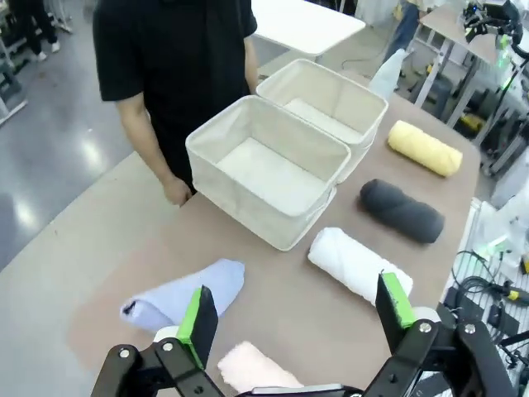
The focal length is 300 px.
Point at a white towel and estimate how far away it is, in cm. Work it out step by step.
Location: (335, 252)
Edges: (348, 287), (372, 251)
Size in the image = √((372 − 348)² + (287 − 251)²) = 43 px
Physical size ≈ 8.3 cm
Distance = focal length × physical size ÷ size in the image = 300 × 8.3 ÷ 43 = 57.9 cm
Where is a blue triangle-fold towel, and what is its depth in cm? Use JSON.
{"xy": [159, 308], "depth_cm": 37.1}
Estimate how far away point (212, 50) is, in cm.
60.6
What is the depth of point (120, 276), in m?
0.552
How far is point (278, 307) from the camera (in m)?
0.550
